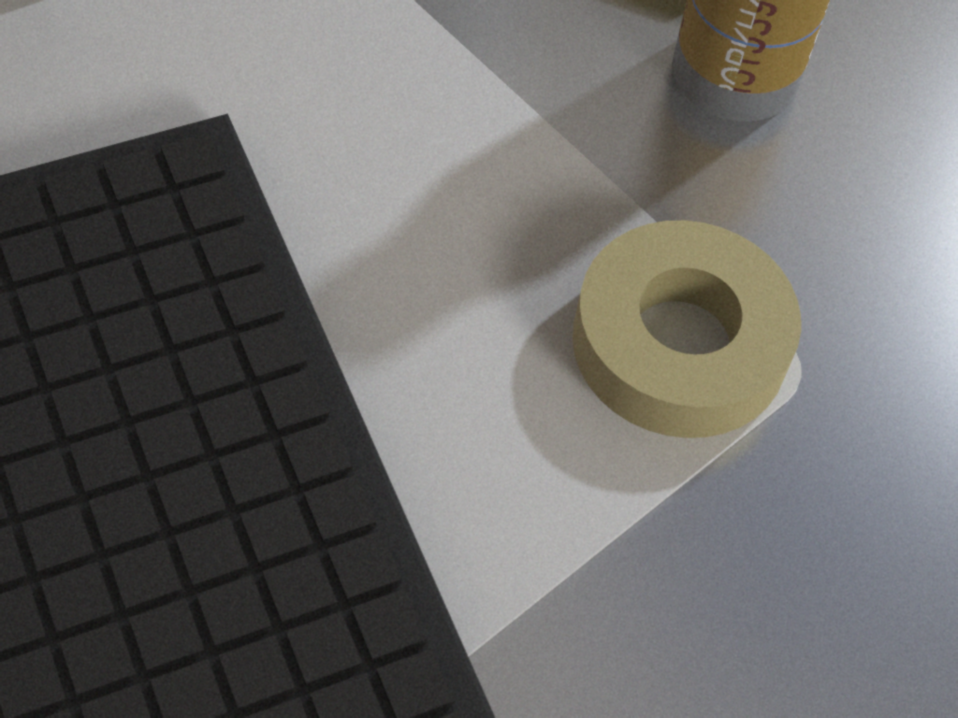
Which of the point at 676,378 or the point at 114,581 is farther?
the point at 676,378

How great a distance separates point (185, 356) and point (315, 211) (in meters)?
0.078

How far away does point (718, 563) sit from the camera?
1.674 ft

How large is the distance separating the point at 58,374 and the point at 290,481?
7.6 centimetres

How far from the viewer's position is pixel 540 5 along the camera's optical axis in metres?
0.622

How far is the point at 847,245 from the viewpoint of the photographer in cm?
57.6

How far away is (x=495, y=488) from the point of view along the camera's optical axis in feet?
1.690

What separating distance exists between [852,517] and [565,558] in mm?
90

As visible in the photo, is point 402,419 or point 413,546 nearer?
point 413,546

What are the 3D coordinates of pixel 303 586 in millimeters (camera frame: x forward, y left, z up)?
(475, 48, -63)

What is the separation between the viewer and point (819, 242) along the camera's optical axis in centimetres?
57.5

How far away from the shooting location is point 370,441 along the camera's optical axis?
505 mm

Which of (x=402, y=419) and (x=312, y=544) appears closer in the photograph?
(x=312, y=544)

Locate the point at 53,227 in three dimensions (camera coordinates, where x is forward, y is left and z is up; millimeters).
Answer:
(536, 132, 41)

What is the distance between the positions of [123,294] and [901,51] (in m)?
0.294

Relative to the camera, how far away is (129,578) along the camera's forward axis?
18.62 inches

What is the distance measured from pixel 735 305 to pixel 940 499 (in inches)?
3.39

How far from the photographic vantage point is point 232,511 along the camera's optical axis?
48.9 centimetres

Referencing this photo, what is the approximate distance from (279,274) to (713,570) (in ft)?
0.524

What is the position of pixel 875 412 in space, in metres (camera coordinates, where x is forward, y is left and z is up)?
(0.542, -0.124, -0.017)

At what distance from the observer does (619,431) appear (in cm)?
52.9
